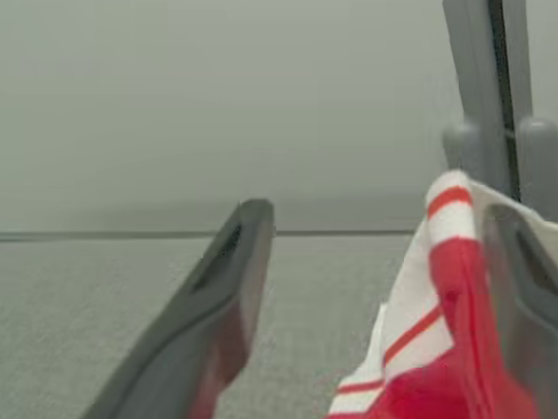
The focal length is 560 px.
Checking: how far is point <554, 325> from my camera right now, in centimeters? Roughly is fine. Answer in JSON. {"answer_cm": 7}
Which is the closer of the two, point <166, 147> or point <342, 317>? Answer in JSON. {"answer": "point <342, 317>"}
How far off is point <99, 144> from point <554, 325>, in centimeters? Roughly is fine. Answer in JSON. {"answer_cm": 72}
For the log: distance between point <273, 2> and point <340, 198>, in centimeters? Roughly is fine. Answer in JSON. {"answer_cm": 24}
Figure out whether point <324, 276> or point <340, 198> is nearer the camera. Answer in JSON. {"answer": "point <324, 276>"}
Seen from the camera, which is farther off, point <273, 2> or point <99, 144>? Answer in JSON. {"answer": "point <99, 144>"}
If you measured straight from point <166, 147> to point <324, 276> with a ruler, what would you get, in centimeters? Roughly is fine. Answer in JSON. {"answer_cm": 44}
